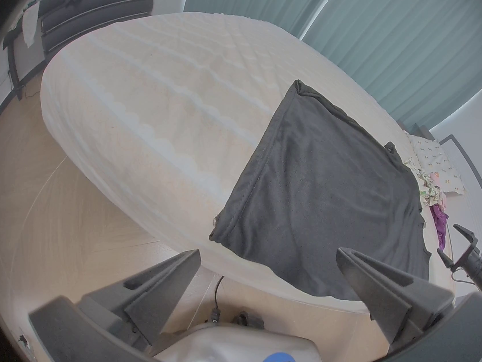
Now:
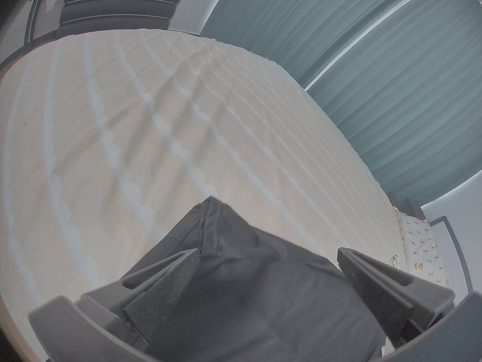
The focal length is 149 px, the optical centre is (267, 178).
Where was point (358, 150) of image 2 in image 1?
[361, 85]
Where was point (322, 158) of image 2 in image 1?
[334, 81]
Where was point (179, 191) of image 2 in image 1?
[278, 80]
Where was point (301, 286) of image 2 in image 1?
[349, 129]
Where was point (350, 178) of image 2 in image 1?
[358, 97]
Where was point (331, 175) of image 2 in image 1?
[344, 91]
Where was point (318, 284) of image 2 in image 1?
[357, 133]
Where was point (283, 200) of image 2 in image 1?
[322, 94]
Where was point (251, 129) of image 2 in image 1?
[288, 61]
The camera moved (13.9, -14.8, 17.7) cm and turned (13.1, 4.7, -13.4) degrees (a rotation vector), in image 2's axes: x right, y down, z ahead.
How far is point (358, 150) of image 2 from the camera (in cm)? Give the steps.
Same point in image 1: (361, 85)
Lens distortion: too large to triangulate
Depth ~ 132.4 cm
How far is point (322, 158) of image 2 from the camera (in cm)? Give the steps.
Same point in image 1: (334, 81)
Lens distortion: too large to triangulate
Depth ~ 47.4 cm
